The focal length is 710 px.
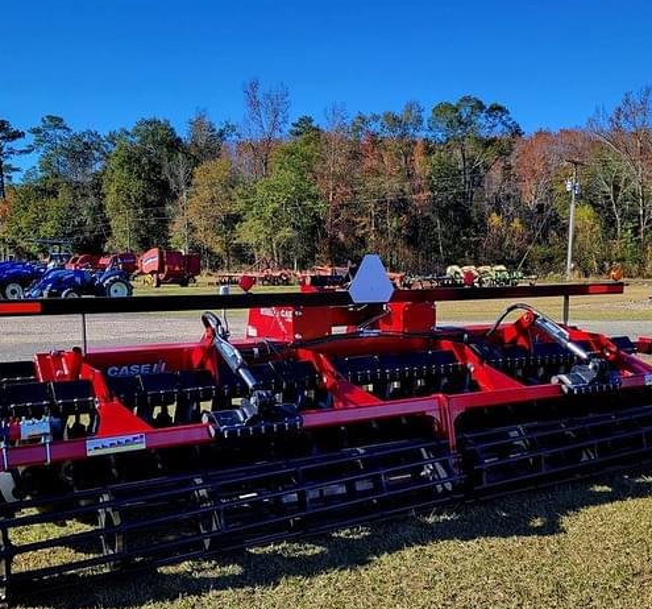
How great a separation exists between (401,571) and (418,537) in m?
0.40

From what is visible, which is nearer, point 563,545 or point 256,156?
point 563,545

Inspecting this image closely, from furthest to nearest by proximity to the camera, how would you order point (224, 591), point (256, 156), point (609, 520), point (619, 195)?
point (256, 156)
point (619, 195)
point (609, 520)
point (224, 591)

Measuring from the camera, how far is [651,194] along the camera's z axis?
52789mm

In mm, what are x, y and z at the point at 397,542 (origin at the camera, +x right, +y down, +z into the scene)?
(369, 1232, 3631)

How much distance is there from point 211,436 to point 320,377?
1.15 m

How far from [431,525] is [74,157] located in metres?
80.5

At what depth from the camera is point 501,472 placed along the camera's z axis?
4.42m

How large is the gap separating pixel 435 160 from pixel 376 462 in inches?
2281

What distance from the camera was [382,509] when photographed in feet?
12.7

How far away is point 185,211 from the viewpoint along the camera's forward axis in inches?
2489

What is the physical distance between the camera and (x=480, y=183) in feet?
205

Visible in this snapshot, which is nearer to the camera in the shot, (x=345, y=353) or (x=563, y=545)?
(x=563, y=545)

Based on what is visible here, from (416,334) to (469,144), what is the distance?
62541mm

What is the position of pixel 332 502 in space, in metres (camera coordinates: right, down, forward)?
(0.04, 1.06, 3.76)

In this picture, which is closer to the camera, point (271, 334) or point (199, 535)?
point (199, 535)

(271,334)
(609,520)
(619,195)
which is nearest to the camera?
(609,520)

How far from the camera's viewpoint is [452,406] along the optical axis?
4.18 meters

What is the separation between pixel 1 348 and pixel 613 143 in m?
53.5

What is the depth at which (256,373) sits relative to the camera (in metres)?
4.44

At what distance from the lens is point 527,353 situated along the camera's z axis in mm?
5452

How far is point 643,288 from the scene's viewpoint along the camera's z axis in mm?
37652

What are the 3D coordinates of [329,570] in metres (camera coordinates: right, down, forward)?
(0.02, 1.27, 3.33)
